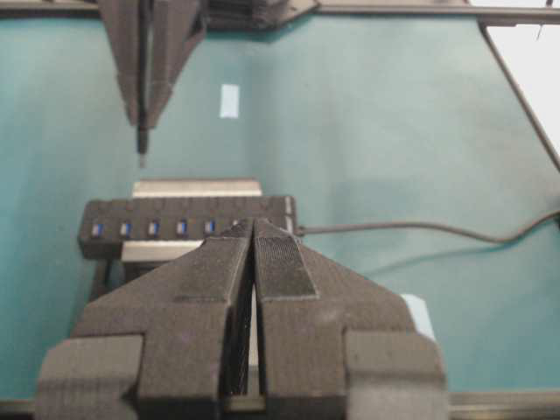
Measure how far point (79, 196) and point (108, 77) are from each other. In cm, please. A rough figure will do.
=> Straight line: 20 centimetres.
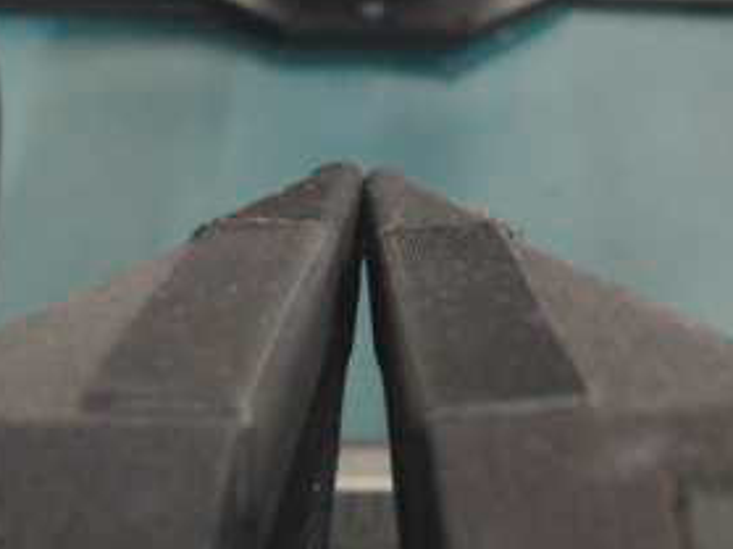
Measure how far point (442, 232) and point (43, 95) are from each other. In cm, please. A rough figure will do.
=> Straight line: 65 centimetres.
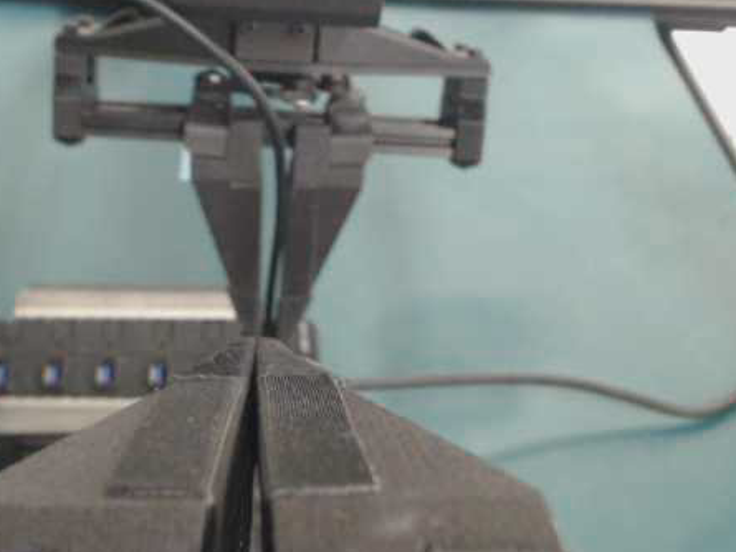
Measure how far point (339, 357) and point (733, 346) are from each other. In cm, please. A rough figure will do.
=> Straight line: 21 centimetres.
